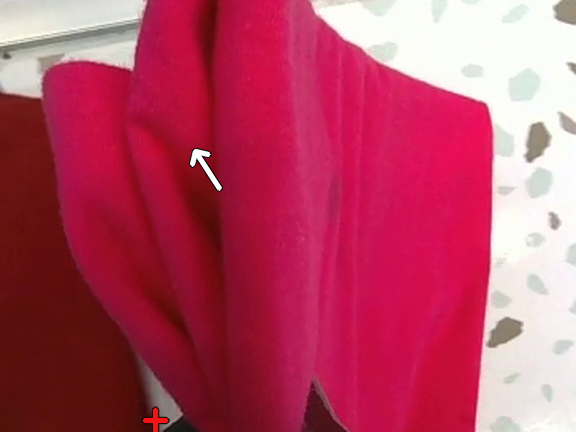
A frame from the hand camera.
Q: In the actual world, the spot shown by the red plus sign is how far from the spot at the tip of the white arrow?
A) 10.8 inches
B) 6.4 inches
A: B
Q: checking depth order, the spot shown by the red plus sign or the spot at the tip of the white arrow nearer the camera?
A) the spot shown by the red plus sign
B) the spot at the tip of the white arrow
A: B
